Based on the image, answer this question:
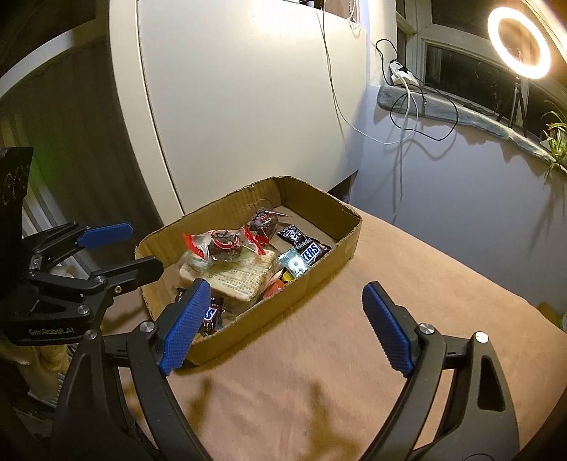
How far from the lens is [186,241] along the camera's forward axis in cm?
22.1

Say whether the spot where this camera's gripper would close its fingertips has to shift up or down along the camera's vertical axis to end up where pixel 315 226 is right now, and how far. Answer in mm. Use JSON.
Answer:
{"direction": "up", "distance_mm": 32}

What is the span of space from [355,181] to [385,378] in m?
0.722

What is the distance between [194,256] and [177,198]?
0.370 ft

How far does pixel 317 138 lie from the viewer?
50.1 centimetres

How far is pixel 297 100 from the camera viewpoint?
1.293ft

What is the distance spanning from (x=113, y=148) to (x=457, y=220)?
2.940 ft

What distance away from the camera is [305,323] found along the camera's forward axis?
0.218 meters

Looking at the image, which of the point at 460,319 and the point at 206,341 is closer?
the point at 206,341

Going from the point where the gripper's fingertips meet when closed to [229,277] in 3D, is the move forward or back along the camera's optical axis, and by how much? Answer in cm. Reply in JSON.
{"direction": "forward", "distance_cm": 8.9}

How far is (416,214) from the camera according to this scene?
2.147ft

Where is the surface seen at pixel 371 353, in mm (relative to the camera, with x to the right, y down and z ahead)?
(90, 135, 185)

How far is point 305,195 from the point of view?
0.328 m

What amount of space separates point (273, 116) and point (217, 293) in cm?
31.9

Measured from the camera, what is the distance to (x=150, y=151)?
0.234 m

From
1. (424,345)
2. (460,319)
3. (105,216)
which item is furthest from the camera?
(105,216)

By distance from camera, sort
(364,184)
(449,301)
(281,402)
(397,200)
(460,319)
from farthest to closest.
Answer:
(364,184) → (397,200) → (449,301) → (460,319) → (281,402)

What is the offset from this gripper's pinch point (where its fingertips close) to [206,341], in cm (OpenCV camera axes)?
(-6.6, 6.1, 2.2)

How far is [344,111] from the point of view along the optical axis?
1.728 ft

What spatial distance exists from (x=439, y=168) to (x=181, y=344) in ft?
2.344

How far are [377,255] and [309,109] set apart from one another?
33.8 cm

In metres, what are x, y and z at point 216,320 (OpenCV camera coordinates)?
(-0.068, 0.096, 0.193)

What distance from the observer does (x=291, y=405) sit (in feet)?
0.487

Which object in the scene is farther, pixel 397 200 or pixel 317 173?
pixel 397 200

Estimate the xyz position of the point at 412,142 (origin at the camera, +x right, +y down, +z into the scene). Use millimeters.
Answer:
(390, -248, 550)

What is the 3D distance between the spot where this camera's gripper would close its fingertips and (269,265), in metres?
0.114

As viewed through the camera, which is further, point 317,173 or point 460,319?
point 317,173
